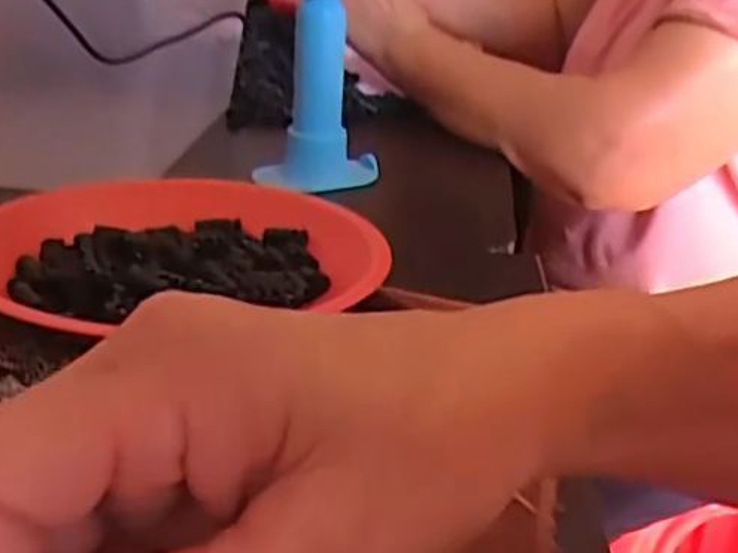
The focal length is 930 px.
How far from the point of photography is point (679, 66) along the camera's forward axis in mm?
639

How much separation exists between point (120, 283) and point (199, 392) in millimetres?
249

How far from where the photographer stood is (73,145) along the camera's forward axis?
2.886 ft

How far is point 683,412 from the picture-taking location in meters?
0.224

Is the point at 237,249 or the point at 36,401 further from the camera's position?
the point at 237,249

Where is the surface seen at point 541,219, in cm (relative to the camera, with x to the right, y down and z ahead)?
(16.9, -5.5, 91.7)

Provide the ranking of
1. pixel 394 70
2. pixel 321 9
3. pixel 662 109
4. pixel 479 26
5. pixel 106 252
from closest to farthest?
pixel 106 252, pixel 321 9, pixel 662 109, pixel 394 70, pixel 479 26

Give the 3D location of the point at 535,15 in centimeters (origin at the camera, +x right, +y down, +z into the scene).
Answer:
(19.9, -31.2, 112.3)

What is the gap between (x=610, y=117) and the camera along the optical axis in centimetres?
63.7

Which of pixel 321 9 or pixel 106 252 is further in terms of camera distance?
pixel 321 9

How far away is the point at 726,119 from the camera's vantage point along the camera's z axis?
638 mm

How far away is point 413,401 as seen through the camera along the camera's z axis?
0.170 meters

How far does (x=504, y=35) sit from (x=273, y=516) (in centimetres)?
104.1

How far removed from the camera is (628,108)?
2.090 ft

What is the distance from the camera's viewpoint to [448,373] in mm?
177

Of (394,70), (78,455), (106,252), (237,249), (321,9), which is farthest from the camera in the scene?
(394,70)

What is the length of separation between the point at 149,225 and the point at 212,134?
0.274 metres

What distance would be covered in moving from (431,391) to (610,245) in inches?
26.22

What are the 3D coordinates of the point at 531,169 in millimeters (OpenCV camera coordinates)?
(118, -78, 681)

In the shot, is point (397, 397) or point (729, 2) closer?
point (397, 397)

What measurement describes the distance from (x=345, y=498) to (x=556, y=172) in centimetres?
52.1

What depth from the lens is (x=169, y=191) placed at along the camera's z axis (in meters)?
0.504
